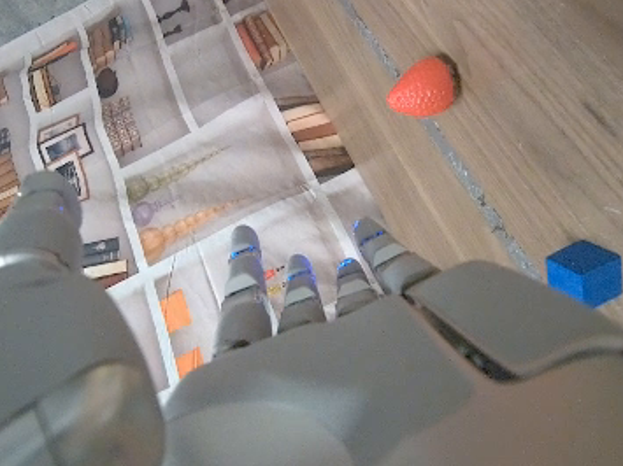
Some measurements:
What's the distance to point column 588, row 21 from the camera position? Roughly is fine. roughly 8 inches
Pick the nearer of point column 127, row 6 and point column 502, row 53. point column 502, row 53
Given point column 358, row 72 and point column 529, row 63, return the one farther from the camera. point column 358, row 72
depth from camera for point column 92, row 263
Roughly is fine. roughly 25 inches
